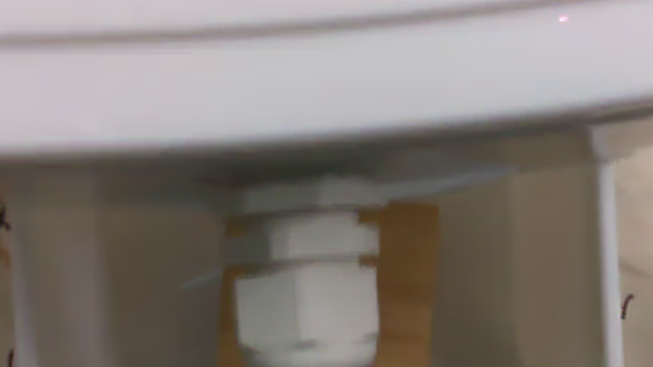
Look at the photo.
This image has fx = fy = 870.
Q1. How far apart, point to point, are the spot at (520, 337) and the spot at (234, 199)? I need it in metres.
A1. Approx. 0.183 metres.

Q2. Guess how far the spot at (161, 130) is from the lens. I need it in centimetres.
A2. Approx. 12.0 centimetres.

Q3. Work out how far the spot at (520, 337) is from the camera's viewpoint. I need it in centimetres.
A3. Approx. 30.4 centimetres.

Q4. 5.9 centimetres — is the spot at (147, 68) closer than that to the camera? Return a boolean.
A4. False

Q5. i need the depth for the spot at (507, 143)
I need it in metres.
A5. Approx. 0.141 metres.

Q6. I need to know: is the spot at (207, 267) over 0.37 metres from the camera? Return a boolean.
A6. False

